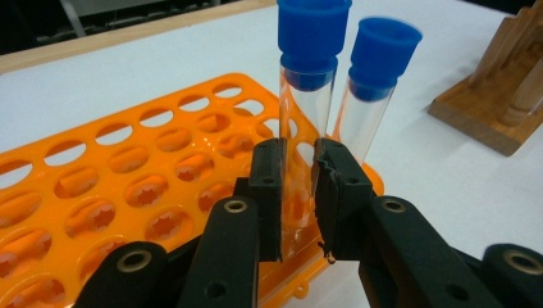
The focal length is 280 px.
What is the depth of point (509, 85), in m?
0.243
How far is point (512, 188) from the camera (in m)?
0.184
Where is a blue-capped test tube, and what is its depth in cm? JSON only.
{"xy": [389, 39], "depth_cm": 6.8}
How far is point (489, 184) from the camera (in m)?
0.185
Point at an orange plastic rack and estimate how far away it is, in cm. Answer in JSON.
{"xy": [119, 182], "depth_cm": 12.0}
